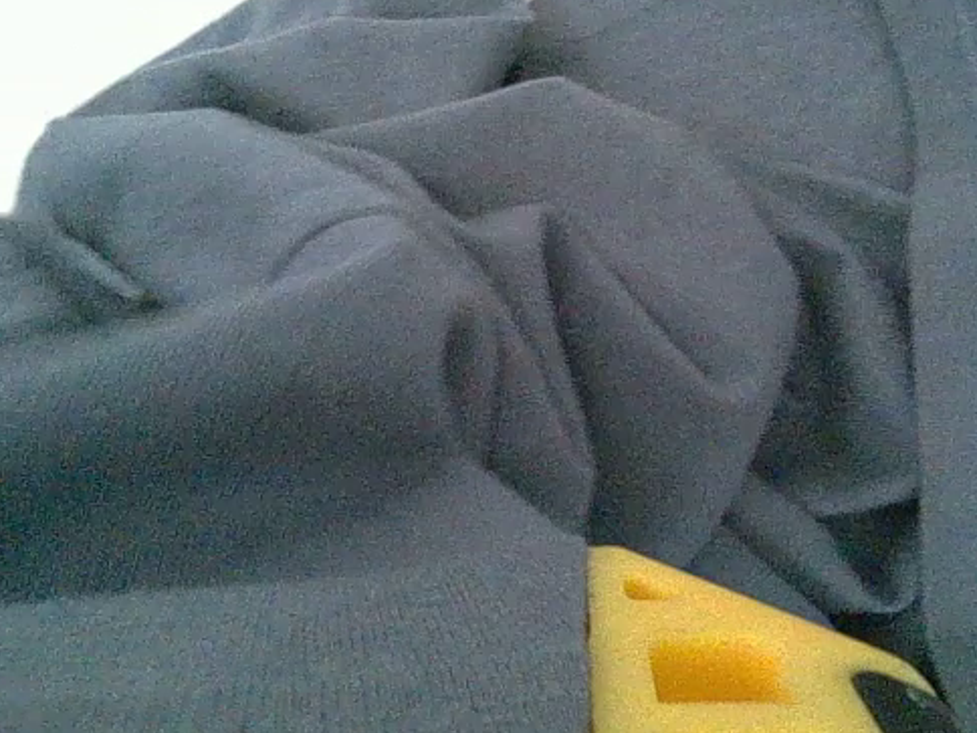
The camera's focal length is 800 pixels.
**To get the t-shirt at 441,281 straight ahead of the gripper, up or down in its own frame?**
up

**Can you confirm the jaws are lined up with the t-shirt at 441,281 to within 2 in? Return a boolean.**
true

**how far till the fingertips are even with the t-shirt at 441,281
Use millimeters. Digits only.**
36

